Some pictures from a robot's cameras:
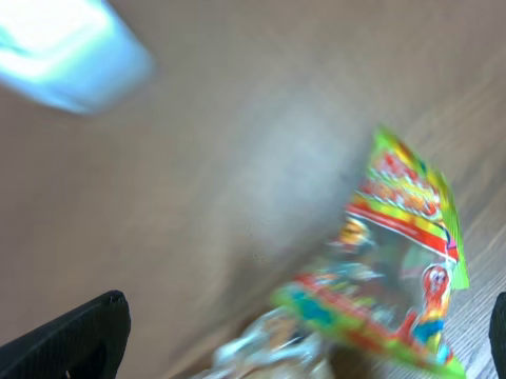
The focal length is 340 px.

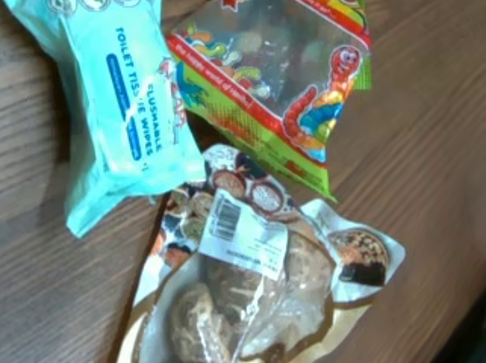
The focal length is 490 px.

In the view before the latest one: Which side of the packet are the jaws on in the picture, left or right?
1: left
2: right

1

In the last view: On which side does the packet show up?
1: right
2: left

2

